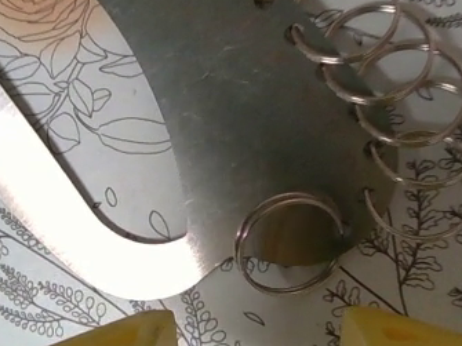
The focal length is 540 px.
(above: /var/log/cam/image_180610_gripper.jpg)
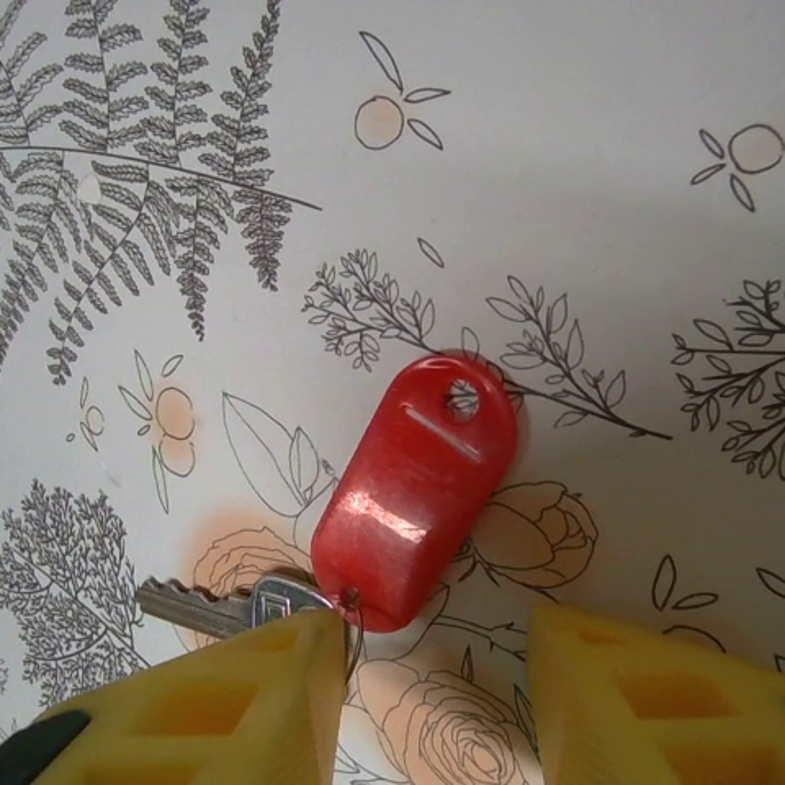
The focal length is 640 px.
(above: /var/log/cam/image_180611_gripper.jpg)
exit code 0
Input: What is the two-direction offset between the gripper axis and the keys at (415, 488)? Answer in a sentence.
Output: The planar move that aligns the end effector with the keys at (415, 488) is 0.3 centimeters to the left and 1.8 centimeters up.
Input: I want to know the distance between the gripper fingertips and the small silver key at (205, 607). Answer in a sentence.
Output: The small silver key at (205, 607) lies roughly 5.6 centimeters from the fingertips.
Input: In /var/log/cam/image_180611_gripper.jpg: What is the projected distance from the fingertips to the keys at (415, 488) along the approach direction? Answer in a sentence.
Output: Counting only the direction the gripper points, the keys at (415, 488) is ahead of the jaw tips by 1.2 centimeters.
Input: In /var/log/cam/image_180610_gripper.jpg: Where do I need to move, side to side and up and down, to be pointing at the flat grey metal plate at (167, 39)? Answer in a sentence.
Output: For a straight-on approach to the flat grey metal plate at (167, 39), shift the end effector 2.0 centimeters to the left and 3.8 centimeters up.
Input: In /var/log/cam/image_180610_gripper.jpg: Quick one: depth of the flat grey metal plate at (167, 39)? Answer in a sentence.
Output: Along the camera's viewing axis, the flat grey metal plate at (167, 39) is 12.2 centimeters out.
